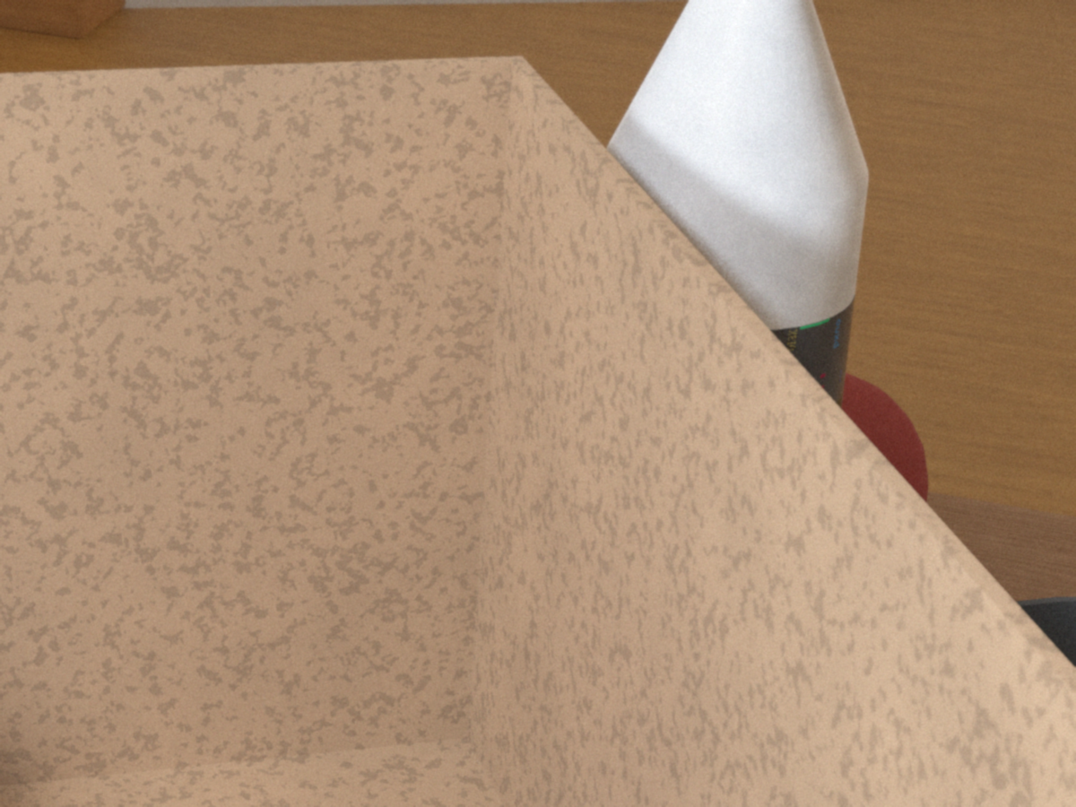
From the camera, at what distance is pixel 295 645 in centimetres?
89.2

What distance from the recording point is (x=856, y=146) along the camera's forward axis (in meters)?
0.861

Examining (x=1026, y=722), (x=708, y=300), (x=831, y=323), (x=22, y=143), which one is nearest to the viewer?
(x=1026, y=722)

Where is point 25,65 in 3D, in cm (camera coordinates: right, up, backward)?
(-66.6, 43.9, -392.8)

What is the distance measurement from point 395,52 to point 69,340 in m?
3.282

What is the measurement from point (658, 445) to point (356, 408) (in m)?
0.151

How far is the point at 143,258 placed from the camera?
0.826 meters

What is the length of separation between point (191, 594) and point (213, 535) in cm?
1.9

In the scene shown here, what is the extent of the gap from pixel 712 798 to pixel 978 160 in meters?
3.193

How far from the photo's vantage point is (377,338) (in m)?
0.857

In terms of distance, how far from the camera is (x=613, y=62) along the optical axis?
161.49 inches

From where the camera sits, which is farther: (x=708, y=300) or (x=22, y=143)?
(x=22, y=143)

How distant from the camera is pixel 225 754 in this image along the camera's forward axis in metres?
0.901

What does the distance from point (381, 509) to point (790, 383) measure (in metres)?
0.252

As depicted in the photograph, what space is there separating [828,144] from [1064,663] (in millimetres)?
324

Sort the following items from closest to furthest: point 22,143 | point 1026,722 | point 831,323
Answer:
point 1026,722 → point 22,143 → point 831,323

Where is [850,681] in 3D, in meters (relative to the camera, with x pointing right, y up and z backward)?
(0.065, -0.058, -0.632)

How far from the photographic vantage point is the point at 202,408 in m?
0.850

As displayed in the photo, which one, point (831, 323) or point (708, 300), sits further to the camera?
point (831, 323)

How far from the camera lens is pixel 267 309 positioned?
843mm

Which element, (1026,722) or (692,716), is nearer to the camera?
(1026,722)

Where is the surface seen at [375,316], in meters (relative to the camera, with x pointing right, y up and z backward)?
(-0.046, 0.025, -0.854)

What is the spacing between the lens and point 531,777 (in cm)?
86.1
